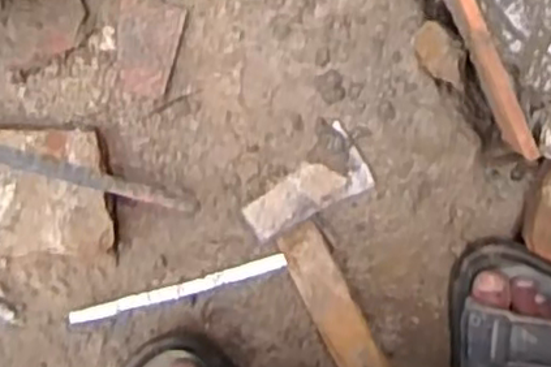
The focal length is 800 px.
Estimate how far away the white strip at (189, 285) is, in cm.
62.8
